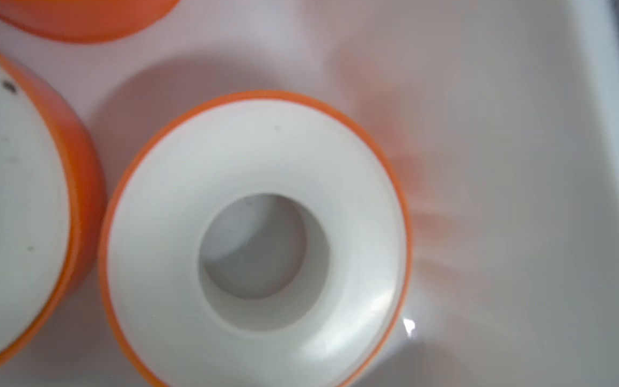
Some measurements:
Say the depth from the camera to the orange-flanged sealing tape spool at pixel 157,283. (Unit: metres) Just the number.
0.070
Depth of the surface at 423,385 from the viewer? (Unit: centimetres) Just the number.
12.0
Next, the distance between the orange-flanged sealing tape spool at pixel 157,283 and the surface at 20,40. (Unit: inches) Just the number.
2.6
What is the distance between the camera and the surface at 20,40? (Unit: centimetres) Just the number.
8.2
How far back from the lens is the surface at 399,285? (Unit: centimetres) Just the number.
8.3
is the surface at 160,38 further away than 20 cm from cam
No
